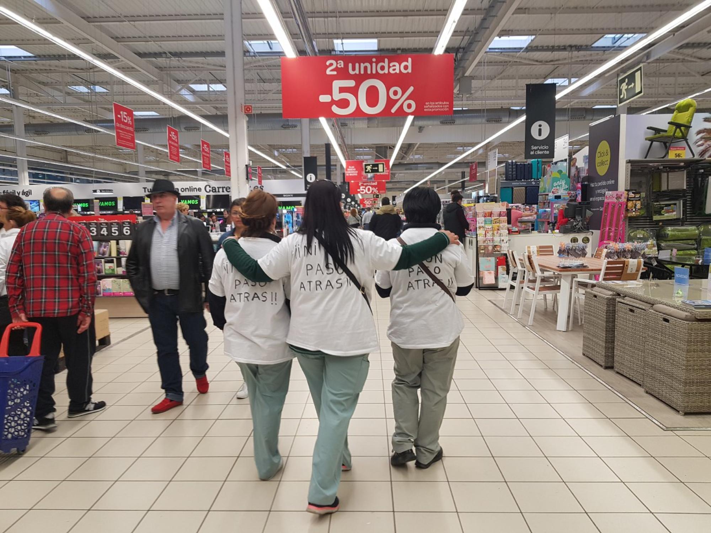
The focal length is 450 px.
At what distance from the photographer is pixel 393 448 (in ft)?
8.94

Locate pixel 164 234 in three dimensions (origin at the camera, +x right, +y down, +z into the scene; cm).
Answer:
(-141, -24, 331)

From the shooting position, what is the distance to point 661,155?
21.8 feet

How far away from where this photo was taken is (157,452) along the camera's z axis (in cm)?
284

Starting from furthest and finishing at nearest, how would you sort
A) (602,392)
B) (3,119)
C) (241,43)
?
(3,119) → (241,43) → (602,392)

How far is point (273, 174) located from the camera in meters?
36.3

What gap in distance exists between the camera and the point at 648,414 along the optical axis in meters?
3.22

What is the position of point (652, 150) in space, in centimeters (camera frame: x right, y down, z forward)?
(440, -172, 666)

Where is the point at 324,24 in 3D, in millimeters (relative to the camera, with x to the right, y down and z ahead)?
(-685, -5337, 9891)

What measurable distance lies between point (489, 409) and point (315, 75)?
13.4 feet

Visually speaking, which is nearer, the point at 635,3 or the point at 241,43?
the point at 241,43

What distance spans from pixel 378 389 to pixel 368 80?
349cm

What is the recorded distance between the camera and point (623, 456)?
2691mm

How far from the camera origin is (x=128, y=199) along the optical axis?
15242mm

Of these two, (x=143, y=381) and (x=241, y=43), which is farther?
(x=241, y=43)

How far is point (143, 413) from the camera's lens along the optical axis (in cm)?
343

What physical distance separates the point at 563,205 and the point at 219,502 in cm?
825

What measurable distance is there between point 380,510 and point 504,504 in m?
0.62

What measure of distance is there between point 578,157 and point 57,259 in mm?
9710

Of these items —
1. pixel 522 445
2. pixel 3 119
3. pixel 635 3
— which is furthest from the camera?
pixel 3 119

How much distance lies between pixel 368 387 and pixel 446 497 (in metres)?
1.61

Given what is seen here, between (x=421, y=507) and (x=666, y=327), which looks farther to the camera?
(x=666, y=327)

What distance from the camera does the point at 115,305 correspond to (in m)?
6.73
